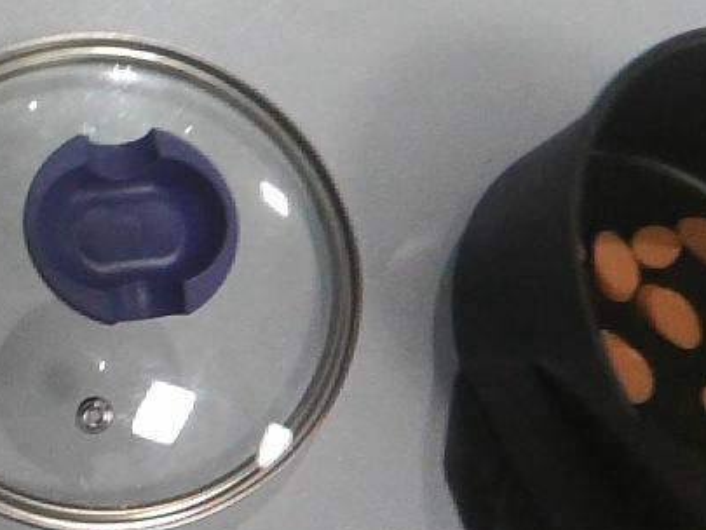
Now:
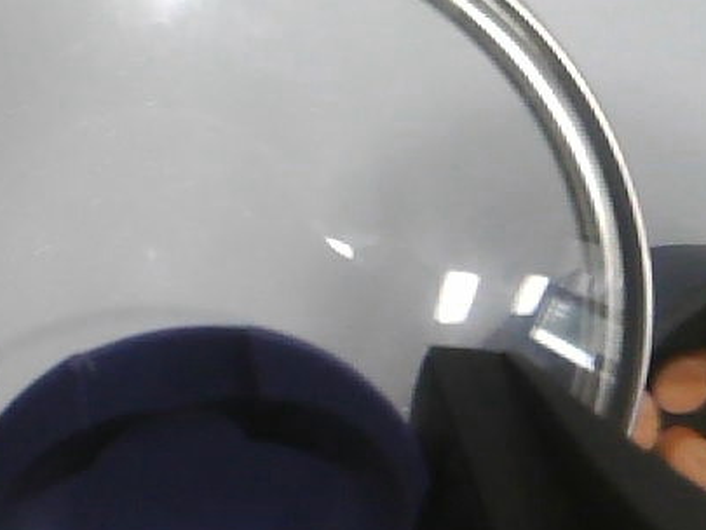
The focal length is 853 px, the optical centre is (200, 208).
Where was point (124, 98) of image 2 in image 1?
out of view
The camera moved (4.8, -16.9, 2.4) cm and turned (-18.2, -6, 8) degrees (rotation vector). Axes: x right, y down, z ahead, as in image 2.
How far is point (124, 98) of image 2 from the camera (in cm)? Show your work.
Same point in image 1: out of view, so can't triangulate
Estimated depth ≈ 26.9 cm
